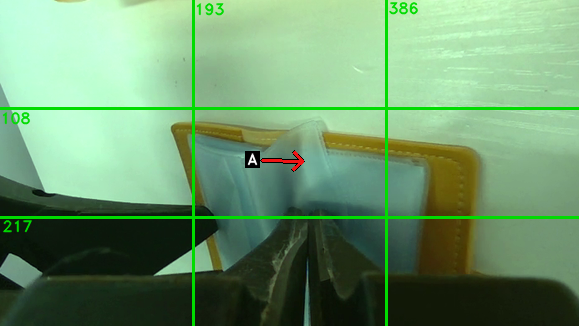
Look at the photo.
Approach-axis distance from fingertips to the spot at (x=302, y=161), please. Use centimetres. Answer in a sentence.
Along where the gripper points, the separation between its tips and the spot at (x=302, y=161) is 1.5 centimetres.
